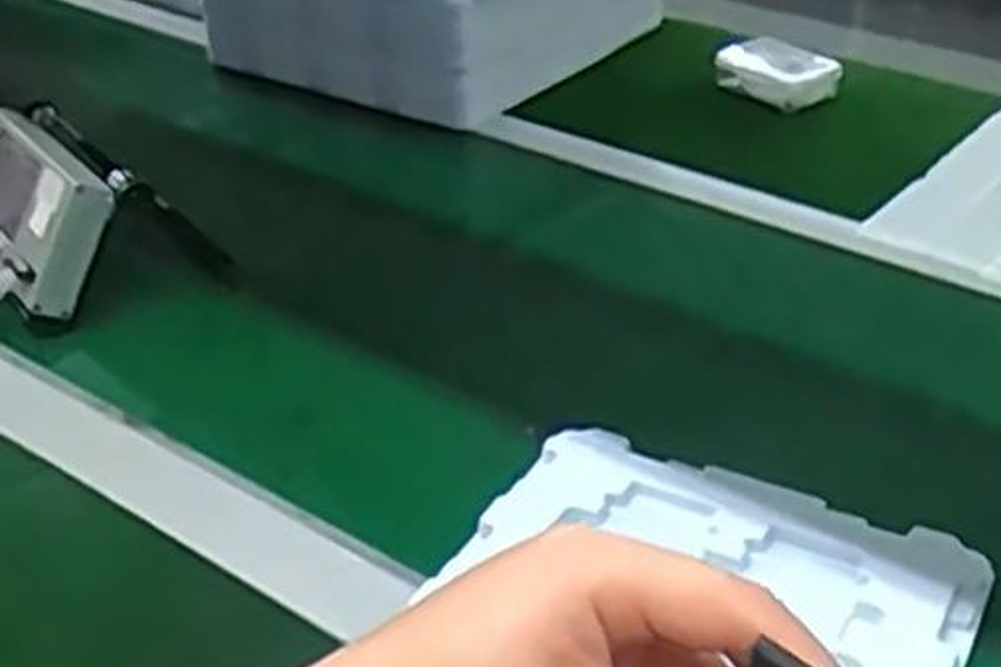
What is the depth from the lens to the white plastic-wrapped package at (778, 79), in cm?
110.3
